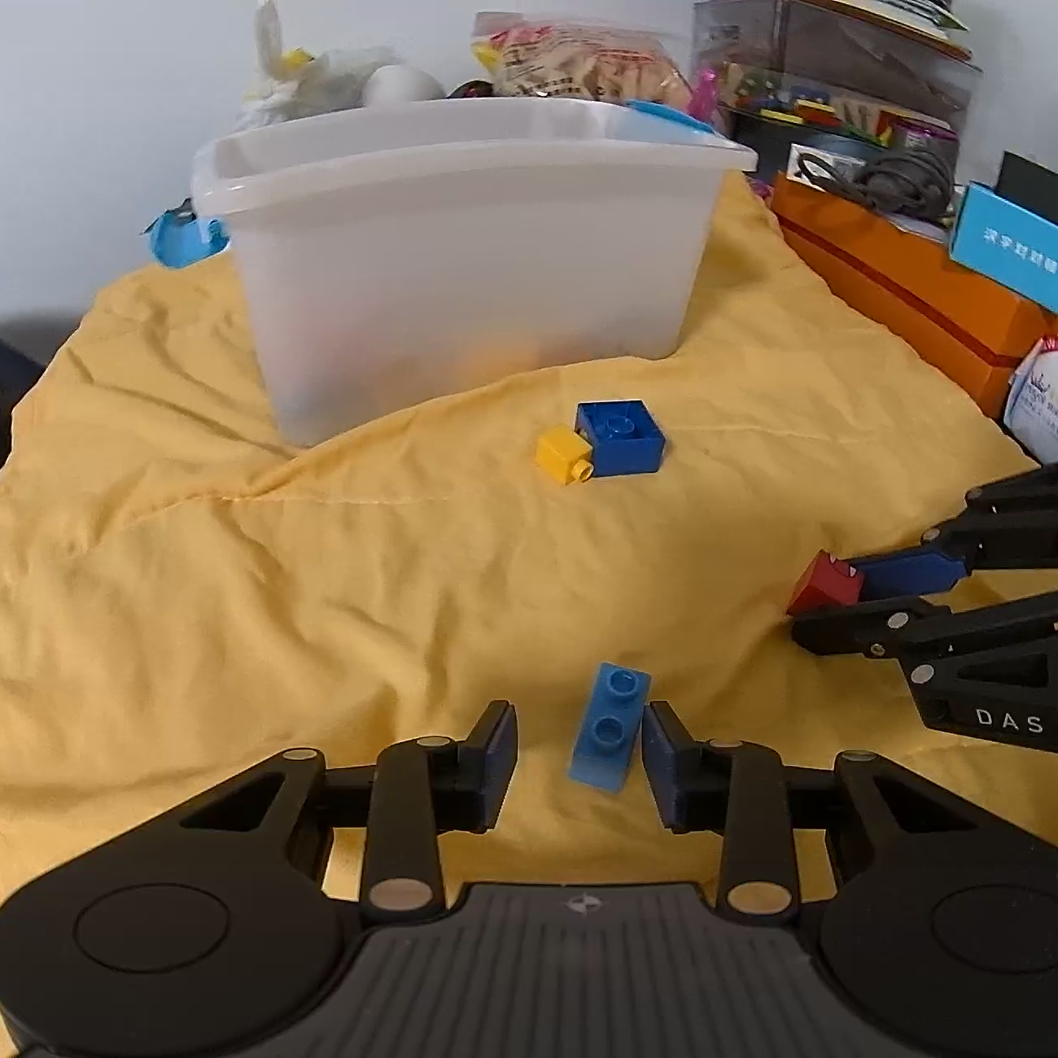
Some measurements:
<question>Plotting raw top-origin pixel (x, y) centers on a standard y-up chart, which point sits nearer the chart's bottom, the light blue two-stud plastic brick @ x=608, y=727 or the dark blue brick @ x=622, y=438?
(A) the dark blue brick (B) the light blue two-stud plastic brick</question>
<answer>(A)</answer>
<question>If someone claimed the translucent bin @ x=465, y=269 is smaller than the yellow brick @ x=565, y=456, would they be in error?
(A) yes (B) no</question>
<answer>(A)</answer>
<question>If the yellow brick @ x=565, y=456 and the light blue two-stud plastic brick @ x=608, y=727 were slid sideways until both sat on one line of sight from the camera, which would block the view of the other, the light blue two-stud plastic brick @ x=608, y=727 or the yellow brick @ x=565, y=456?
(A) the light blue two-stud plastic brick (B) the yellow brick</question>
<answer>(A)</answer>
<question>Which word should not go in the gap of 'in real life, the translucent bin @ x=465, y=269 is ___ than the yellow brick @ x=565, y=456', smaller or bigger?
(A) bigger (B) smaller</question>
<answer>(B)</answer>
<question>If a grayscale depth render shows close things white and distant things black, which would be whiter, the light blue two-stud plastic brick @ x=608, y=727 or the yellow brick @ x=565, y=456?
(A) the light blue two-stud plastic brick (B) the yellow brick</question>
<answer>(A)</answer>
